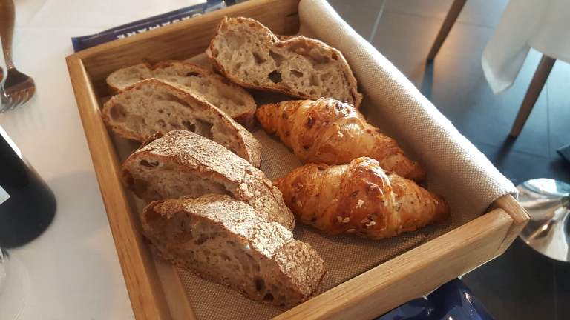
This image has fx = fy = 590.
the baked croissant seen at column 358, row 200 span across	52 mm
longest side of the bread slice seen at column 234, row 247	121 mm
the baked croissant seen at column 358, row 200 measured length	117 mm
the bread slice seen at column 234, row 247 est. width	52 mm
